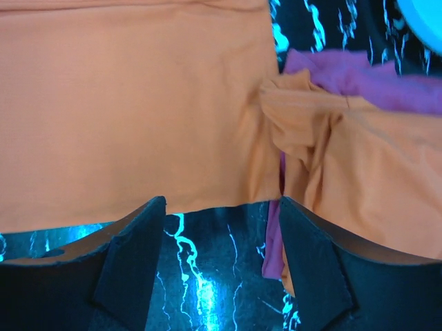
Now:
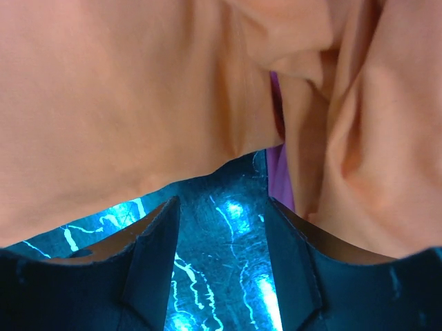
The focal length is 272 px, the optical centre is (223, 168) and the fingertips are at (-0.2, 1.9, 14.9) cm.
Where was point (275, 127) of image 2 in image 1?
[278, 187]
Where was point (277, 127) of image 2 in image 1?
[279, 187]
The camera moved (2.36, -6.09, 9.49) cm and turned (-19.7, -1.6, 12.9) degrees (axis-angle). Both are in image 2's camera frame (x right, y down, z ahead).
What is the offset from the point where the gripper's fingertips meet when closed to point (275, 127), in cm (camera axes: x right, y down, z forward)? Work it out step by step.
Match in image 1: (278, 187)
Lens distortion: small
Corrected for the turn = (278, 187) rotated by (19.7, 1.6, -12.9) degrees = (281, 77)
Disparity in y = 77 − 127 = -50 px
Pixels from centre = 77 − 168 = -91 px
Depth = (focal length × move down − pixels from centre × move ahead) / disparity = (272 × (-6.09) − (-91) × 9.49) / (-50) = (-1656.48 − (-863.59)) / (-50) = -792.89 / (-50) = 15.9 cm
Right of the camera = (x − centre x) × depth / focal length = (275 − 223) × 15.9 / 272 = 3.0 cm
Down from the camera = (y − centre y) × depth / focal length = (127 − 168) × 15.9 / 272 = -2.4 cm
From the fingertips = (right, down, depth) − fingertips = (3.0, -2.4, 15.9) − (-0.2, 1.9, 14.9) = (3.2, -4.3, 1.0) cm
Between the fingers? no
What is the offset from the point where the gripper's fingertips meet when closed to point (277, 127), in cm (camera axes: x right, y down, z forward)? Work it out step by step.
Match in image 1: (279, 187)
Lens distortion: small
Corrected for the turn = (279, 187) rotated by (19.7, 1.6, -12.9) degrees = (282, 77)
Disparity in y = 77 − 127 = -50 px
Pixels from centre = 77 − 168 = -91 px
Depth = (focal length × move down − pixels from centre × move ahead) / disparity = (272 × (-6.09) − (-91) × 9.49) / (-50) = (-1656.48 − (-863.59)) / (-50) = -792.89 / (-50) = 15.9 cm
Right of the camera = (x − centre x) × depth / focal length = (277 − 223) × 15.9 / 272 = 3.2 cm
Down from the camera = (y − centre y) × depth / focal length = (127 − 168) × 15.9 / 272 = -2.4 cm
From the fingertips = (right, down, depth) − fingertips = (3.2, -2.4, 15.9) − (-0.2, 1.9, 14.9) = (3.4, -4.3, 1.0) cm
Between the fingers? no
